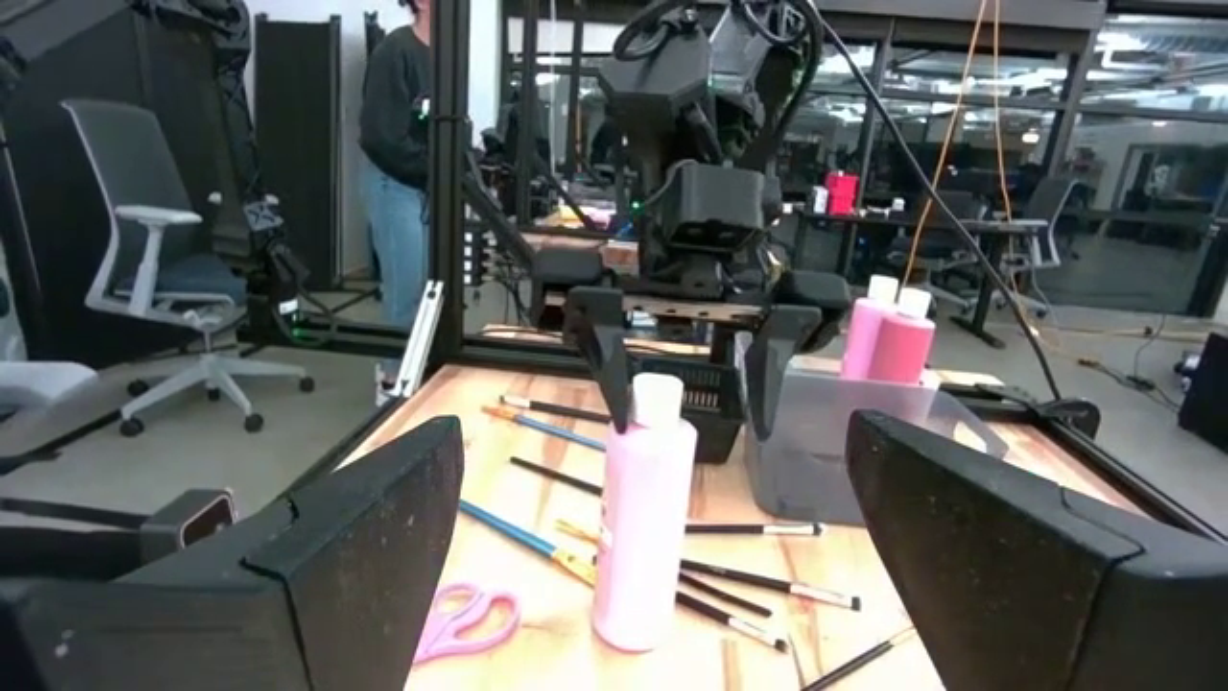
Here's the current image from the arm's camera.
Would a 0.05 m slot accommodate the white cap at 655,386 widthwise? yes
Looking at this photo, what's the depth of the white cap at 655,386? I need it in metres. 0.333 m from the camera.
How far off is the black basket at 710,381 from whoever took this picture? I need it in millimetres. 729 mm or so.
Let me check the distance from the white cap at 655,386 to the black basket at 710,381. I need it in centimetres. Around 40.7 cm, point to point.
